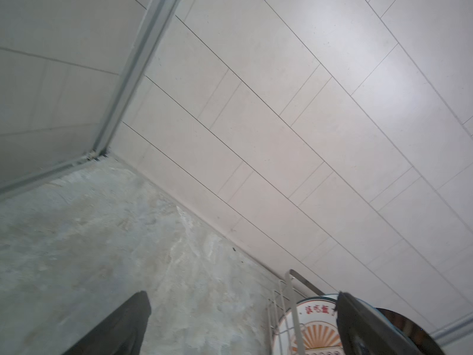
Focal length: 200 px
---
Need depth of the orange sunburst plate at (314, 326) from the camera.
0.368 meters from the camera.
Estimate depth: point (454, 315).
0.626 meters.
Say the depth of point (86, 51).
0.347 meters.
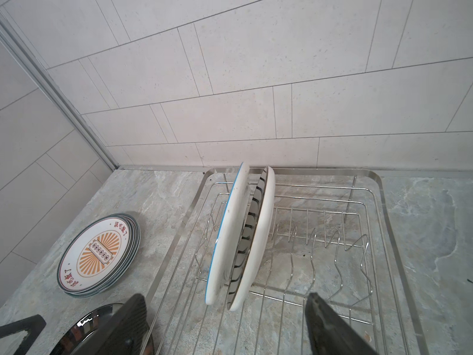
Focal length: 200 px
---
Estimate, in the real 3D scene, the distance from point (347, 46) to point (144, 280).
My estimate is 0.565 meters.
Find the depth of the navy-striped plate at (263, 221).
0.220 meters, roughly.
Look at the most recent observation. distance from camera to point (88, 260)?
Approximately 0.431 meters.
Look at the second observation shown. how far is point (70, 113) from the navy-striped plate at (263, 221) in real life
Best guess: 0.736 meters.
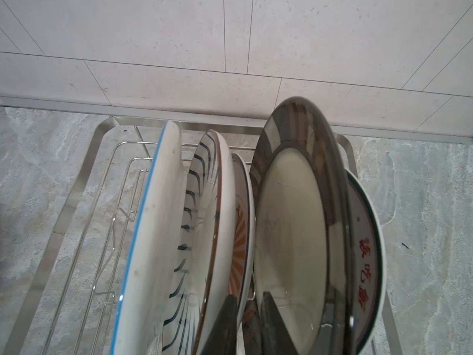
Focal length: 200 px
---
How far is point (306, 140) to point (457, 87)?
Roughly 0.415 meters in a straight line.
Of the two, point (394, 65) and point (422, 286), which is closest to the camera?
Point (422, 286), by the look of it.
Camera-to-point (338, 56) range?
Close to 0.315 meters.
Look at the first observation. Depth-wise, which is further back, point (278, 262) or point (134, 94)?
That's point (278, 262).
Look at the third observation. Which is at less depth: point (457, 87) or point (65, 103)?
I'd say point (457, 87).
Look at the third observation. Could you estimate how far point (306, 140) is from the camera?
I'd say 0.126 meters.
